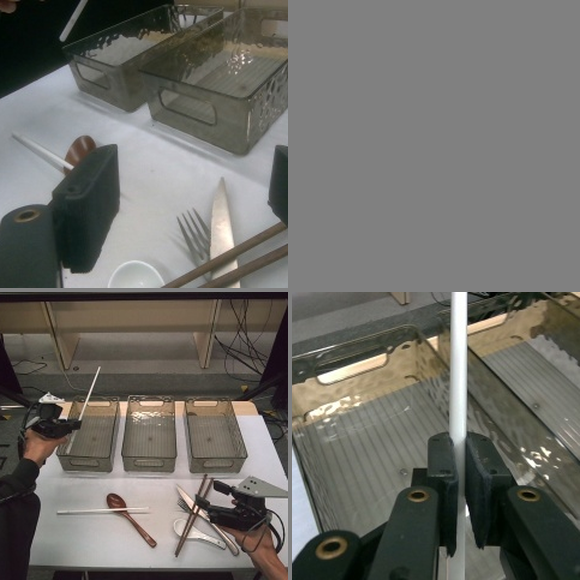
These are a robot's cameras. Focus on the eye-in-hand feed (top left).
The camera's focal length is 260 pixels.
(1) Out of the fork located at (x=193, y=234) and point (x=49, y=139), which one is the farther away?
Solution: point (x=49, y=139)
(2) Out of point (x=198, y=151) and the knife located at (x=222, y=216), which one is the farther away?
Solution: point (x=198, y=151)
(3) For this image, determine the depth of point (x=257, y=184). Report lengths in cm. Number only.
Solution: 25.0
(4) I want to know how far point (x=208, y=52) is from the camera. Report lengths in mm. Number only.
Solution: 414
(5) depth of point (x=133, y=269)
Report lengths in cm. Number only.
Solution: 19.7
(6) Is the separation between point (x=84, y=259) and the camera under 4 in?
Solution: Yes.
